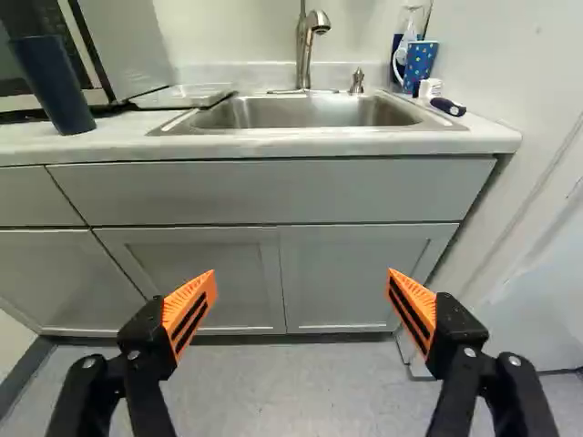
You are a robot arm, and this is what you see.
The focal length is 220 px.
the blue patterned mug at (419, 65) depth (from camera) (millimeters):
624
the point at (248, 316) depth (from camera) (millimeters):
698
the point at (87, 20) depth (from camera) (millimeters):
410
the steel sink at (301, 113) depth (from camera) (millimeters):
729
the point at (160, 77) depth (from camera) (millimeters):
677
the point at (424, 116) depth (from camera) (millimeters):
457
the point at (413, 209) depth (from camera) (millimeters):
454
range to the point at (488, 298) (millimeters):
436
